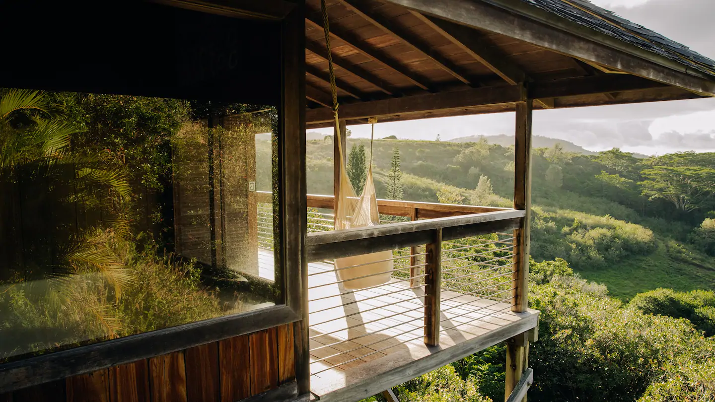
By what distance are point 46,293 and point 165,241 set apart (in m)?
0.40

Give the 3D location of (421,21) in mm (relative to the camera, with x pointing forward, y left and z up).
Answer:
(2840, -401, 1119)

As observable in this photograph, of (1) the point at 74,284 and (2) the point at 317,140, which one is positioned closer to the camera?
(1) the point at 74,284

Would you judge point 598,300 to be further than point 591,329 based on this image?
Yes

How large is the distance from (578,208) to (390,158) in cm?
1383

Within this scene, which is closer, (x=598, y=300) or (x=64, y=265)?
(x=64, y=265)

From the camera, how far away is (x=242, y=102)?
6.18 feet

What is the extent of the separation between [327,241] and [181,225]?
0.71 meters

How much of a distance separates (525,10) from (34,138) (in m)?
2.03

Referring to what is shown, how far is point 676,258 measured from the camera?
990 inches

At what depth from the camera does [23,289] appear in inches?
53.7

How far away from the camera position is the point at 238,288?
6.27 ft

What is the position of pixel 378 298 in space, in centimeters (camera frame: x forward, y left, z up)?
(396, -18, -85)

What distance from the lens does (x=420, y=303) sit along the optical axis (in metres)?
3.77

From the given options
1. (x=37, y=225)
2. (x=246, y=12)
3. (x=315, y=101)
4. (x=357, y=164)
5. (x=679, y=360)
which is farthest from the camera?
(x=357, y=164)

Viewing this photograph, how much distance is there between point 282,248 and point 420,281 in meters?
2.82

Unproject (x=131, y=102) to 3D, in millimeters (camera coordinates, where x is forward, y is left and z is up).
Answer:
(1573, 779, 340)

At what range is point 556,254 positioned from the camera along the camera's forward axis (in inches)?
992

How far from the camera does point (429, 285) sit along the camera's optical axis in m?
2.86

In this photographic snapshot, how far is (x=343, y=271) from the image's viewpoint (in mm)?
3344

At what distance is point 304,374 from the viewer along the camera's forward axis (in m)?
2.12

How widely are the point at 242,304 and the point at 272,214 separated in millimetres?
399

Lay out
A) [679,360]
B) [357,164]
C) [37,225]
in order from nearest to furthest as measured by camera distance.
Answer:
1. [37,225]
2. [679,360]
3. [357,164]
